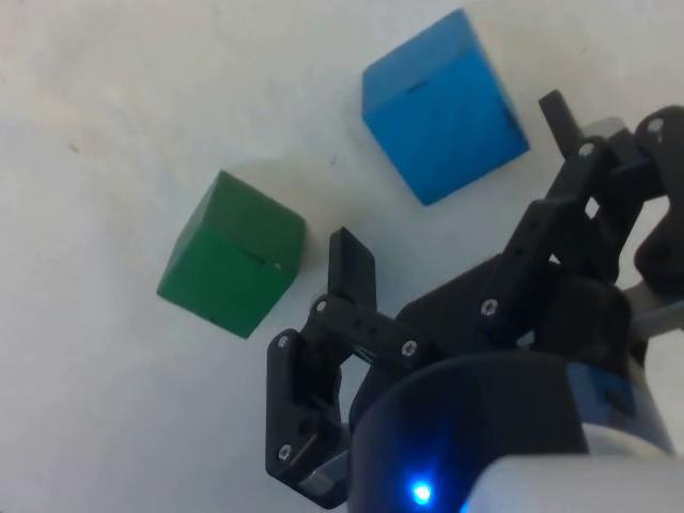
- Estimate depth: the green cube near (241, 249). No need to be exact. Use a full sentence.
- In this image, the depth of the green cube near (241, 249) is roughly 0.29 m.
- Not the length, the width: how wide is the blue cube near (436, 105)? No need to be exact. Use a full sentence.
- The physical width of the blue cube near (436, 105) comes out to 0.05 m.
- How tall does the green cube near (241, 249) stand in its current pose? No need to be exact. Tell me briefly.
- The green cube near (241, 249) rises 0.05 m from the table.
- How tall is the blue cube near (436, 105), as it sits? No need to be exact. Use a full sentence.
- In this pose, the height of the blue cube near (436, 105) is 0.05 m.
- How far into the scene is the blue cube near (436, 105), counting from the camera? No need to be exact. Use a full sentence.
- The blue cube near (436, 105) appears at a camera distance of 0.25 m.
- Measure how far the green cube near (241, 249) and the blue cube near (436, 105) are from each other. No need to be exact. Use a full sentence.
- The segment joining the green cube near (241, 249) and the blue cube near (436, 105) has a length of 0.10 m.
